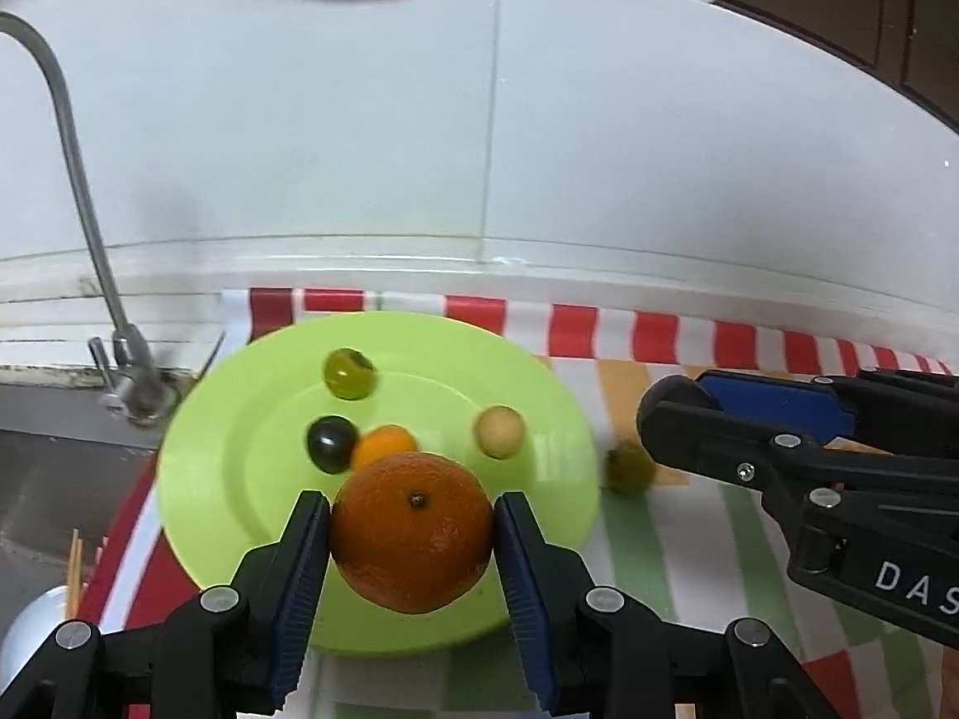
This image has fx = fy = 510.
**So that the arms' paths don't cross, which object should the right-hand arm in the image handle, the small dark fruit at (x=333, y=443) or the pale tan fruit at (x=498, y=431)?**
the pale tan fruit

**Which of the pale tan fruit at (x=498, y=431) or the small green fruit at (x=349, y=373) could be slid left, as the camera sees it, without getting any closer to the other?**
the small green fruit

